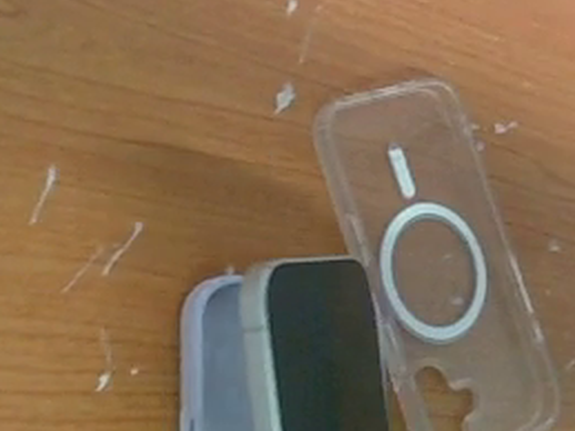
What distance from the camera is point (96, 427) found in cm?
27.2

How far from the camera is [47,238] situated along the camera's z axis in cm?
27.4

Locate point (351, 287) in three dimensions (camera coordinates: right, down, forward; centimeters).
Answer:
(1.9, 2.1, 25.7)

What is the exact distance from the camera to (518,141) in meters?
0.393

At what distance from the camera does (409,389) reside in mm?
335

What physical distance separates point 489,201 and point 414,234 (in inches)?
1.87

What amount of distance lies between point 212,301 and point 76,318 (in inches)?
1.76

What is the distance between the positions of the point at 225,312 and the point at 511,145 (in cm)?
16.5

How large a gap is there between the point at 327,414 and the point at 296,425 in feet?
0.052

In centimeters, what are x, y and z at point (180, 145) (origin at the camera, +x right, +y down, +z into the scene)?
(-3.6, -2.4, 30.2)

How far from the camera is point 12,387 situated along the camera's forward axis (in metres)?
0.262

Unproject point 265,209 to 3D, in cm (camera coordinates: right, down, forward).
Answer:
(-0.7, -0.2, 31.5)

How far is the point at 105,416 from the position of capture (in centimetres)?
27.5

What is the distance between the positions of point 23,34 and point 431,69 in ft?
0.566

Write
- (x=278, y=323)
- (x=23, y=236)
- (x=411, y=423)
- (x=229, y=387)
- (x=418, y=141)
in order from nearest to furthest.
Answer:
(x=278, y=323)
(x=23, y=236)
(x=229, y=387)
(x=411, y=423)
(x=418, y=141)

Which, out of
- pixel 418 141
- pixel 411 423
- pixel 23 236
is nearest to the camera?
pixel 23 236

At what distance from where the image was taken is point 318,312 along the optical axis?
0.238 metres

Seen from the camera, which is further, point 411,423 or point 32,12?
point 411,423

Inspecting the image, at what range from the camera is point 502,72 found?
15.56 inches

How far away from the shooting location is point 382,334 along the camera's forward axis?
333 mm

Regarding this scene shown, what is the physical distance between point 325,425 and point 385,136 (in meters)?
0.150

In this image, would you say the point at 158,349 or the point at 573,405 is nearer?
the point at 158,349

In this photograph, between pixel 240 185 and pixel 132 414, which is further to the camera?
pixel 240 185
